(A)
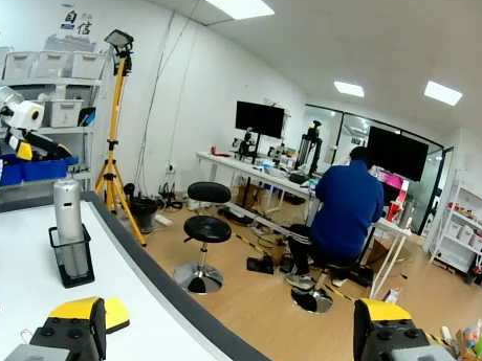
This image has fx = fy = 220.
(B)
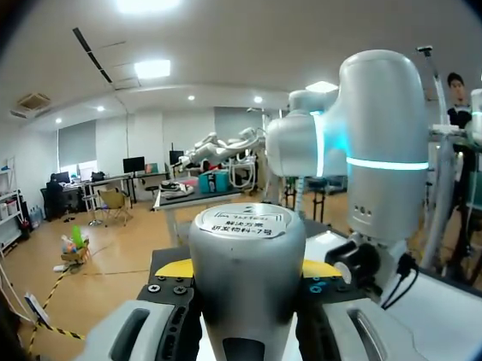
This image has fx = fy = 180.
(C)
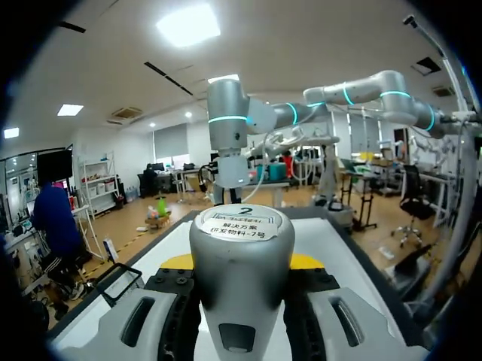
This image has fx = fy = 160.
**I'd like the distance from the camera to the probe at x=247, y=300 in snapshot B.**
0.06 meters

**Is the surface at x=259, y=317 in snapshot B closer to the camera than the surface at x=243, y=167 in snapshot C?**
Yes

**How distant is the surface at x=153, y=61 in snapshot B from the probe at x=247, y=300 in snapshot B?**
3.09 meters

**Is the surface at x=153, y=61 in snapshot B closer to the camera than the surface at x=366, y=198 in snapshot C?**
Yes

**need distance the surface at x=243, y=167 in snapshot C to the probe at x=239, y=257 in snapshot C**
0.36 meters

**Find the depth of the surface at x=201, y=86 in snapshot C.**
2.79 meters

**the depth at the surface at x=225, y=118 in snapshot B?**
4.95 meters

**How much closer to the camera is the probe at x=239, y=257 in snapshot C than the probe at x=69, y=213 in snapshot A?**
0.23 meters

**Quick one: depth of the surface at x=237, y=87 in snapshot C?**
0.35 meters

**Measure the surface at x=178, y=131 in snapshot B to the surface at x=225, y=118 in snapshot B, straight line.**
1.38 meters

